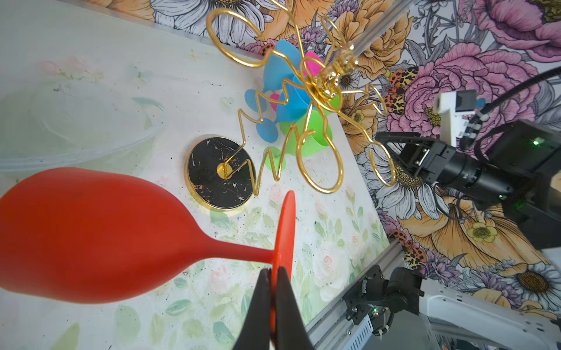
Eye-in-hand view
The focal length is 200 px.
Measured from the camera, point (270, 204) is 0.486 m away.
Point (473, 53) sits 0.580 m from the camera.
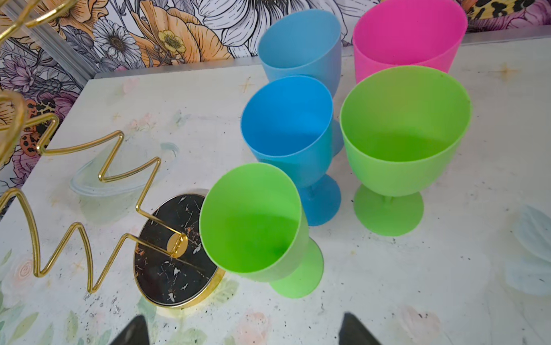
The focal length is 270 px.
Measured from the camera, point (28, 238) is 0.493 m away.
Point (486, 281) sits 0.292 m from the camera.
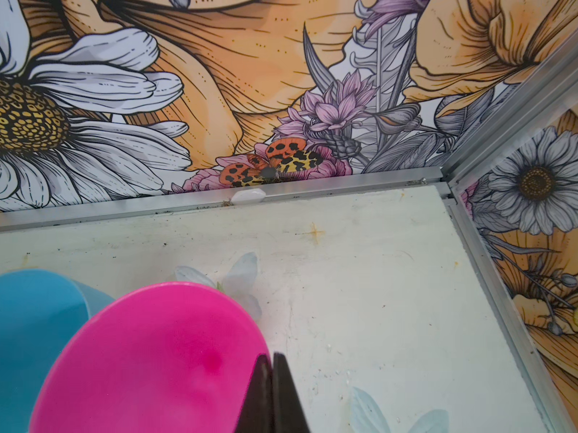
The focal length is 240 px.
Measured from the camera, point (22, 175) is 0.276 m away.
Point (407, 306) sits 0.310 m from the camera.
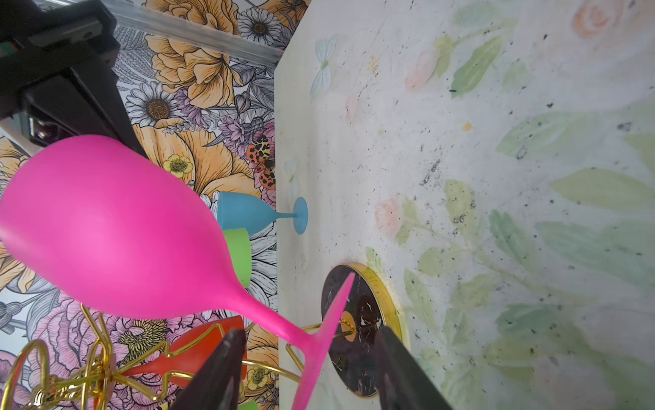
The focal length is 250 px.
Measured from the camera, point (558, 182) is 0.187 m away.
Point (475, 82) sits 0.236 m from the camera.
